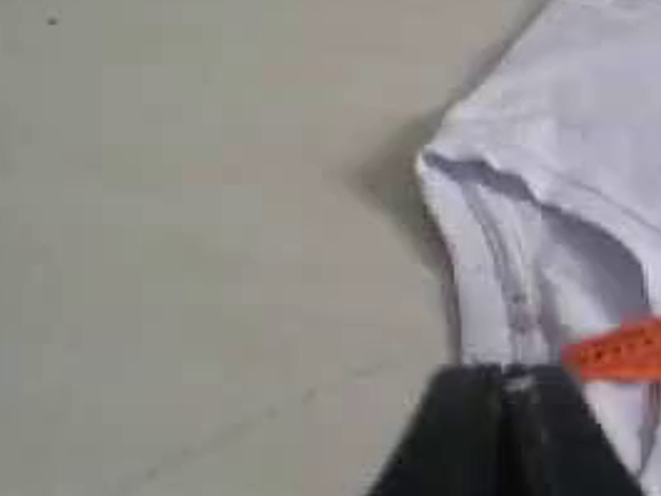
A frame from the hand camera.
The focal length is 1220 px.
(1) Okay, the spot at pixel 420,150 versus the spot at pixel 440,492: which one's closer to the camera?
Solution: In the comparison between the spot at pixel 420,150 and the spot at pixel 440,492, the closer to the camera is the spot at pixel 440,492.
(2) Range to the spot at pixel 647,203 in mm?
Solution: The spot at pixel 647,203 has a depth from the camera of 408 mm.
(3) Checking: how far is the spot at pixel 622,255 from my camera right now in mm?
Solution: The photo places the spot at pixel 622,255 at a depth of 390 mm.
(4) farther from camera: the spot at pixel 557,110 or the spot at pixel 612,347?
Solution: Seen from the camera, of the spot at pixel 557,110 and the spot at pixel 612,347 the further one is the spot at pixel 557,110.
